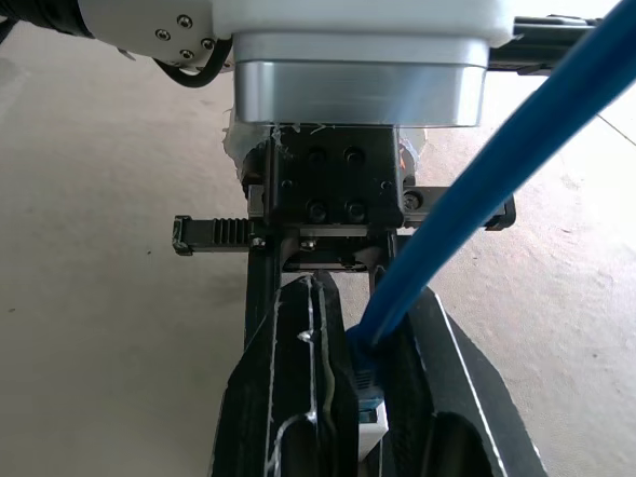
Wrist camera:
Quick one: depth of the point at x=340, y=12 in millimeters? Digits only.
66
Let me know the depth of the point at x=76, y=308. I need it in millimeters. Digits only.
186
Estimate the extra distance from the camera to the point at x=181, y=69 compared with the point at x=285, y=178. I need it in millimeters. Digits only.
77
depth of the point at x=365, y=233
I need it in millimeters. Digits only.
121
